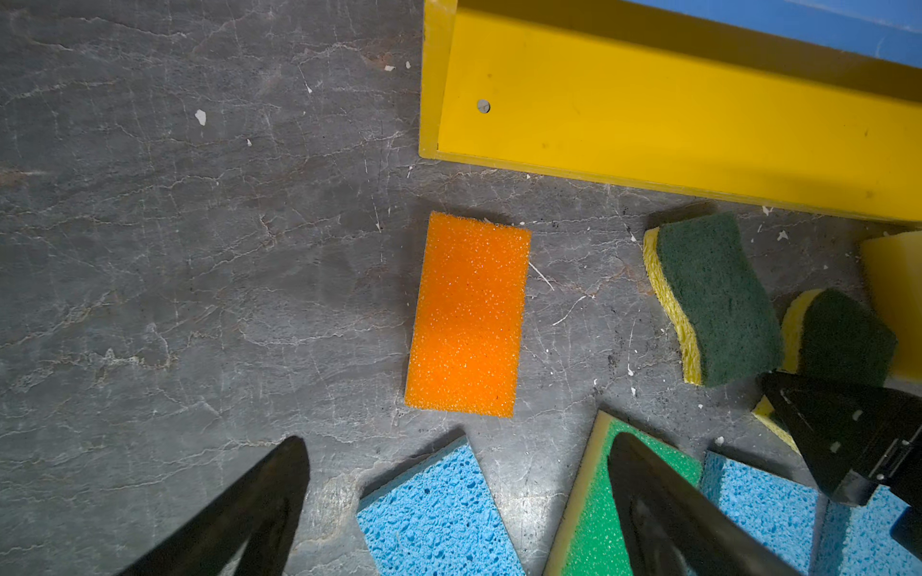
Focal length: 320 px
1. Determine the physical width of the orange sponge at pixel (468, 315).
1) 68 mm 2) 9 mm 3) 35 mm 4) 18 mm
1
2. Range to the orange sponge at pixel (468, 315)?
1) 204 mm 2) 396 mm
1
